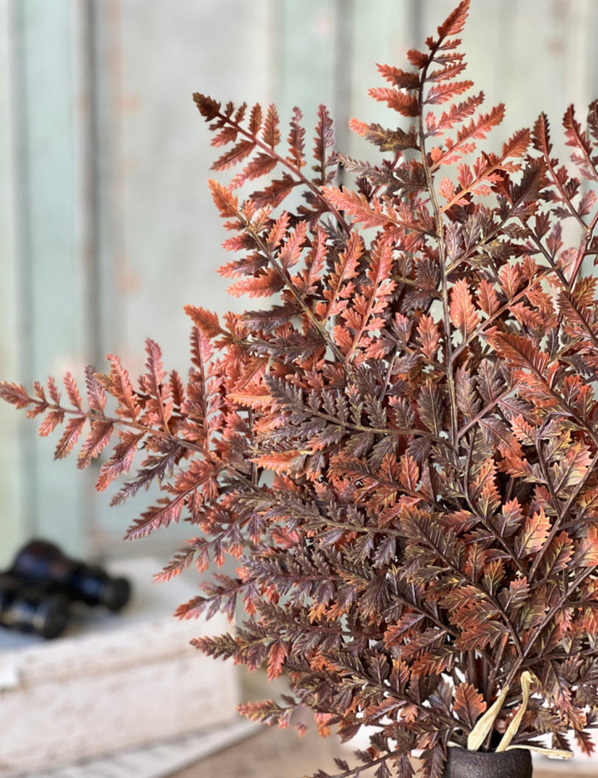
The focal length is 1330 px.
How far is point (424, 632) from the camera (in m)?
0.473
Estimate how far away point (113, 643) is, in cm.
92.4
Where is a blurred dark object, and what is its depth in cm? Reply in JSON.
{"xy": [69, 576], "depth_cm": 94.1}
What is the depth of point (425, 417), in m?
0.466
